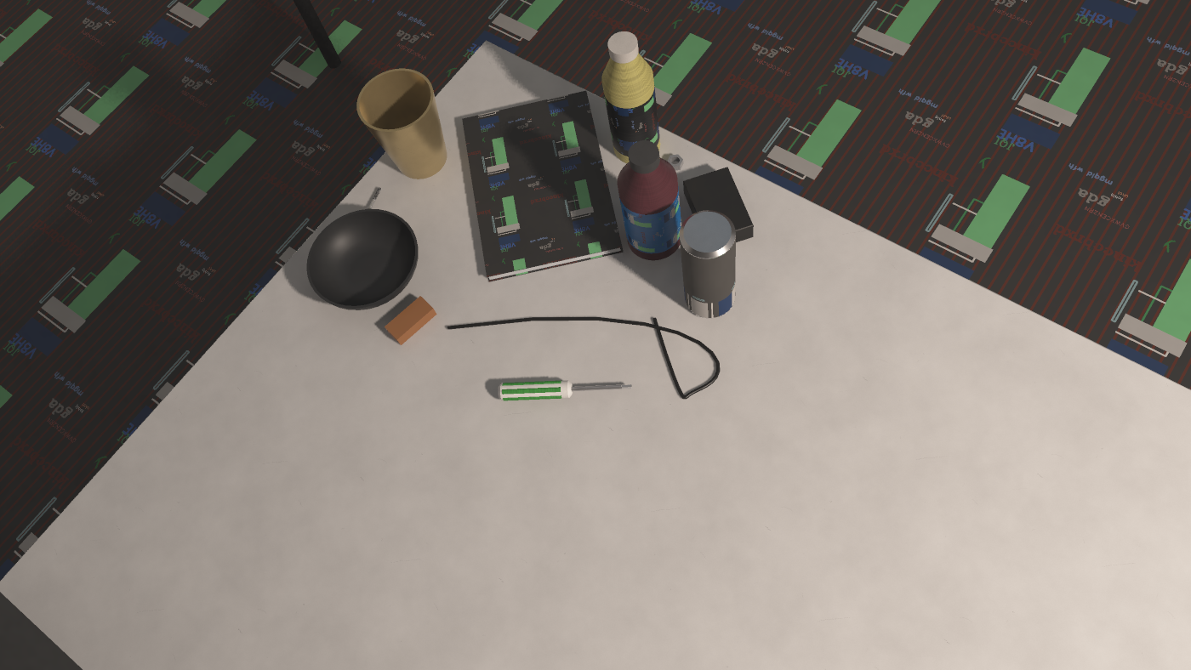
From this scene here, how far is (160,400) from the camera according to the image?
1.782m

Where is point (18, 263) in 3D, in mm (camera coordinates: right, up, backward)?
(-1123, 140, -1952)

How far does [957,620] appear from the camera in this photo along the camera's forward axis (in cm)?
89.5

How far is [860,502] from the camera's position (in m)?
0.951

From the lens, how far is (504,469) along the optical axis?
3.308ft

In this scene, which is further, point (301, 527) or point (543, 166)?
point (543, 166)

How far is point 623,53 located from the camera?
100.1 centimetres

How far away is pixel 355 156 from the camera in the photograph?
77.36 inches

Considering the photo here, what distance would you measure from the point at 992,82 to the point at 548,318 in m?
1.200

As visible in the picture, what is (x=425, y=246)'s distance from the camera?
1.135 meters

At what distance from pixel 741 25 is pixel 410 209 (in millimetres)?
1079

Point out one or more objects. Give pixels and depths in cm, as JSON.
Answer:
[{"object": "block", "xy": [410, 320], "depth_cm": 107.9}]

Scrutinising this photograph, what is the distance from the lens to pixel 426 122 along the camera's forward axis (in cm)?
109.0

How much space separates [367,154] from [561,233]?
979mm

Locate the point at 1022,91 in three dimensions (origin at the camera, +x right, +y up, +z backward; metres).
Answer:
(0.785, 0.448, -1.843)

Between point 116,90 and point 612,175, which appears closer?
point 612,175

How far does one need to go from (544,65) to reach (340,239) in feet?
3.260

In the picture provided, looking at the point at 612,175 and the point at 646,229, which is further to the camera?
the point at 612,175
